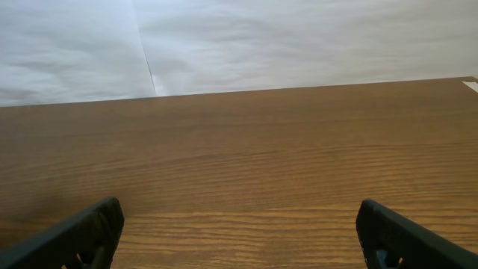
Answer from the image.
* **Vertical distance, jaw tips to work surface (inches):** 7
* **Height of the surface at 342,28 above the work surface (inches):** 5
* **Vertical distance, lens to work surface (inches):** 10
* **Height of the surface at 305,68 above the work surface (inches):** 2
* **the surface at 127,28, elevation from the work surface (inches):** 7
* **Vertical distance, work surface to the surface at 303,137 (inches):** 0
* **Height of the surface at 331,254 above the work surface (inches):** 0
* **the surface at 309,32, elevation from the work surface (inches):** 5
